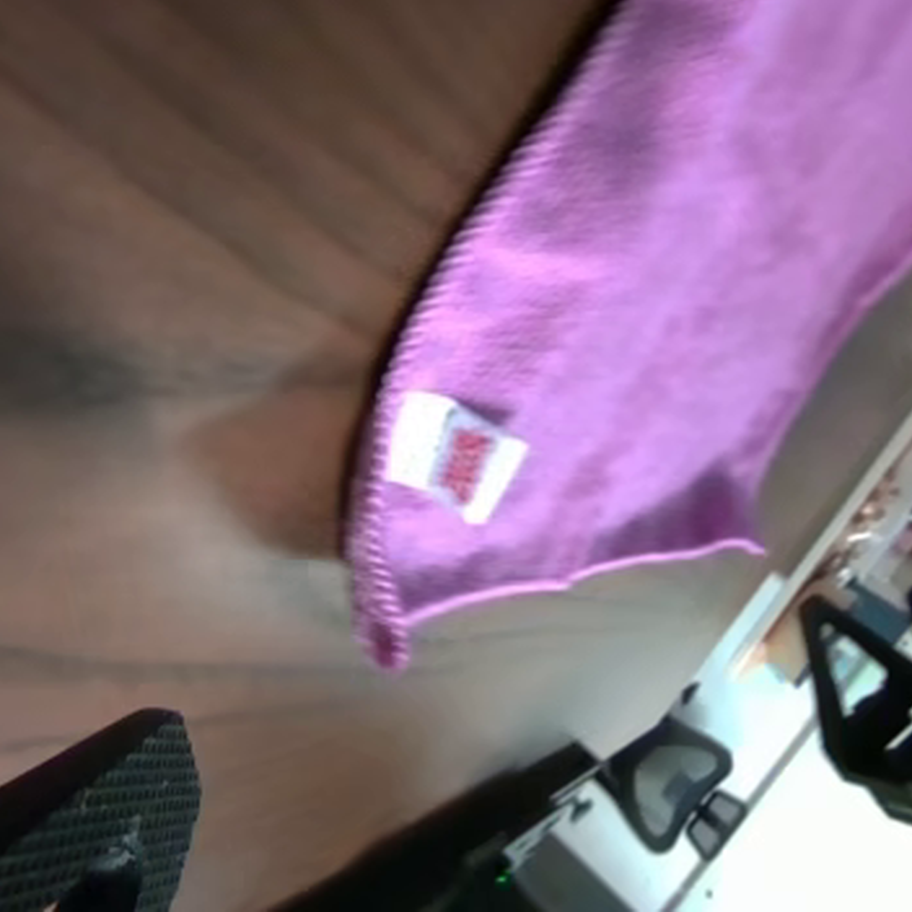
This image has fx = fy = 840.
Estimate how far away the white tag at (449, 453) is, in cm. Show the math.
Real size ≈ 1.9 cm
Edges: (430, 490), (472, 412)
Size in pixels = √((472 - 430)² + (490 - 412)²) = 89 px
Distance from the camera = focal length × real size / size in pixels = 840 × 1.9 / 89 = 17.9 cm
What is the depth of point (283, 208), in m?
0.116
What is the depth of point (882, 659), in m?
0.409
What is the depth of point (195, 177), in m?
0.103
